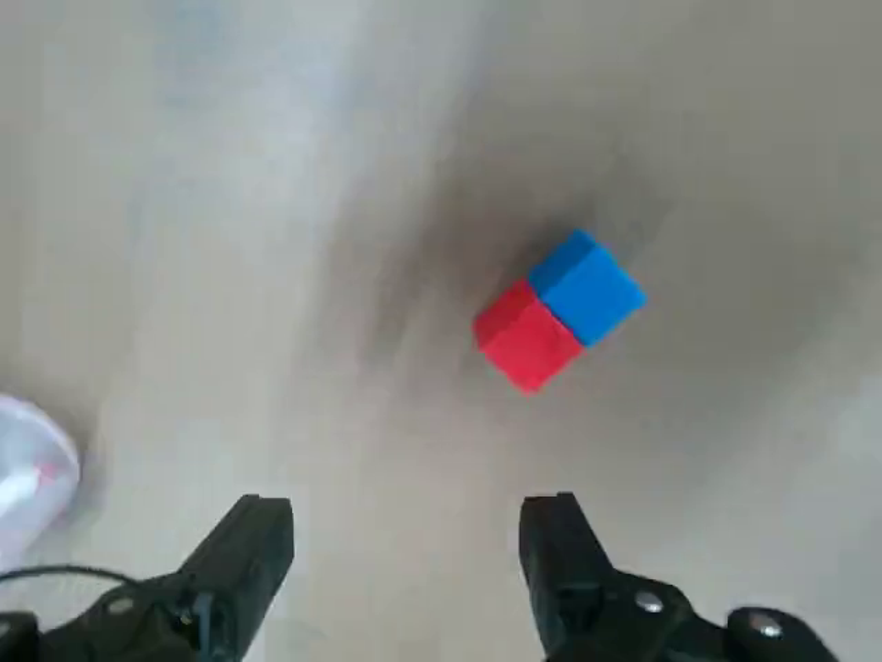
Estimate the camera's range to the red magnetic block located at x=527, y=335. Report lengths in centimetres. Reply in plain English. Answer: Looks like 23.7 cm.
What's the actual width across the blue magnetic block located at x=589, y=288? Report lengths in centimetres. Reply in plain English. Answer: Maybe 4.4 cm.
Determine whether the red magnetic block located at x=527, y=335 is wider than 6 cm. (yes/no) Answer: no
